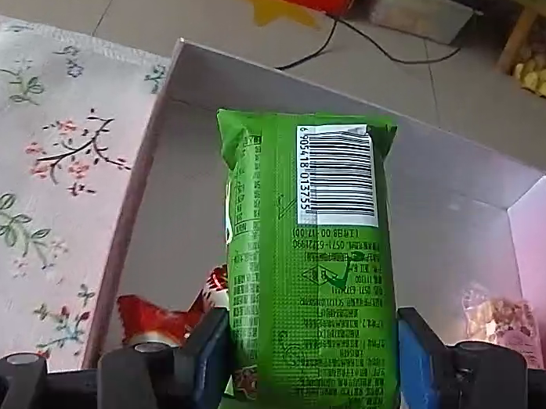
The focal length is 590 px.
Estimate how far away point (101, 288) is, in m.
0.192
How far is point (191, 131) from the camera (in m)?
0.308
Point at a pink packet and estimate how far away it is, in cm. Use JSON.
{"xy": [501, 321], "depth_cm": 28.2}
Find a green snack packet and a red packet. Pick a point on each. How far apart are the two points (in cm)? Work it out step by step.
Green snack packet: pixel (309, 281), depth ≈ 13.6 cm
Red packet: pixel (160, 317), depth ≈ 19.9 cm
Difference across the image ≈ 5.8 cm
Depth difference = 19.9 − 13.6 = 6.3 cm
Total distance = √(difference across the image² + depth difference²) = √(5.8² + 6.3²) = 8.6 cm
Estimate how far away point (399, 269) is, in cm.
31.1
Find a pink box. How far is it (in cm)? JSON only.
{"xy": [540, 250], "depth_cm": 33.4}
